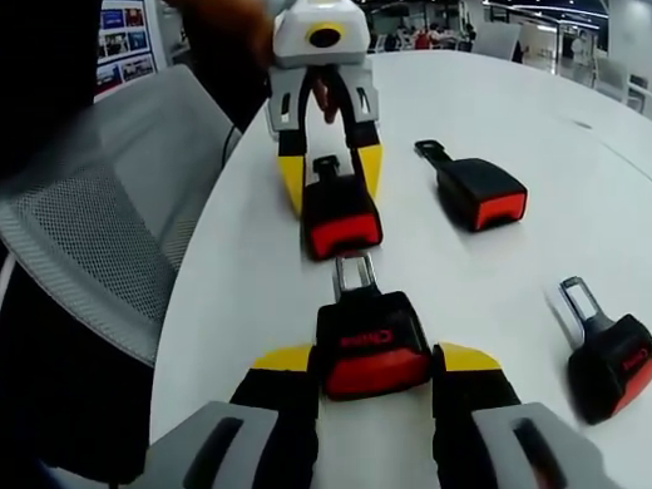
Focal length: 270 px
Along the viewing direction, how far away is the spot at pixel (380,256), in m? The camera is 0.175m from the spot at pixel (380,256).
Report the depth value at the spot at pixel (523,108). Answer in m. 0.335m or so.
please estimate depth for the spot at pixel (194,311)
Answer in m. It's roughly 0.176m from the lens.
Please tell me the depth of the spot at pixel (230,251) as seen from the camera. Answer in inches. Looks like 8.5in.
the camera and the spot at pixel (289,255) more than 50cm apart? No
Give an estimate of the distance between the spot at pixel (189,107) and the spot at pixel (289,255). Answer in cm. Straight line: 34.0cm.
